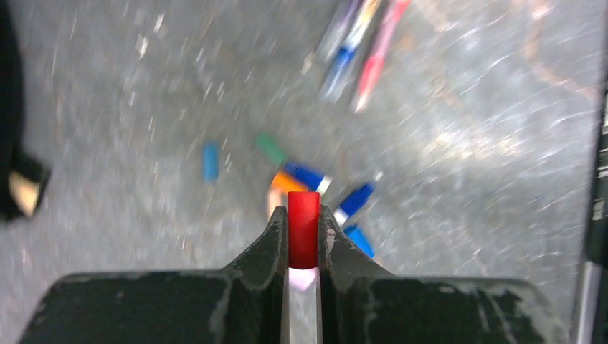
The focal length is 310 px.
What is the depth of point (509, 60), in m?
0.224
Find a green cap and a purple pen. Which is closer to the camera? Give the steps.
Green cap: pixel (267, 145), depth ≈ 26.5 cm
Purple pen: pixel (340, 23), depth ≈ 22.8 cm
Compare the depths: 22.8 < 26.5
Closer: purple pen
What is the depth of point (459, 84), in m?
0.233
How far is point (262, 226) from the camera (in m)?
0.288
